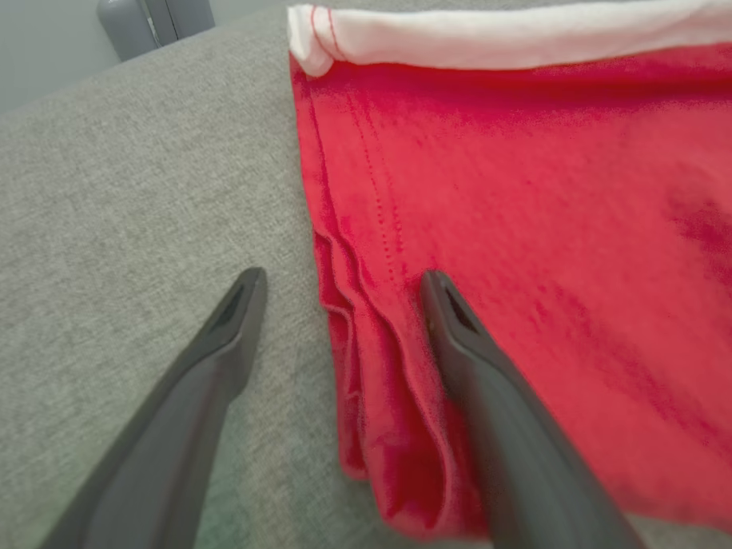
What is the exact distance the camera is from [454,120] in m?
0.150

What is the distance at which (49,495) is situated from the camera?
7.5 cm

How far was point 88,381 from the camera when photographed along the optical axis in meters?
0.085

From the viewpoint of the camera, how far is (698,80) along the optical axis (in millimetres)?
154

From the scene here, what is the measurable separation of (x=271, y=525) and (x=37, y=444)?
0.176 ft

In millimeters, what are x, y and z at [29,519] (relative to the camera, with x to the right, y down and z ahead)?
(-68, 50, 72)

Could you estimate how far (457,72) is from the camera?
15.3 cm

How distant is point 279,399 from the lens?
0.295ft

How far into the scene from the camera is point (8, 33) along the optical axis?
28.5cm

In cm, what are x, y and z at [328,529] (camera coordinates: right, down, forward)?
(-0.8, 5.3, 8.2)

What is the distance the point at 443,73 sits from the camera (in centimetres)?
15.4

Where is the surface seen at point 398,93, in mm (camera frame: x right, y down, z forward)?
(13, -71, 153)

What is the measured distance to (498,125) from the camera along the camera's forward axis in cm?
14.8
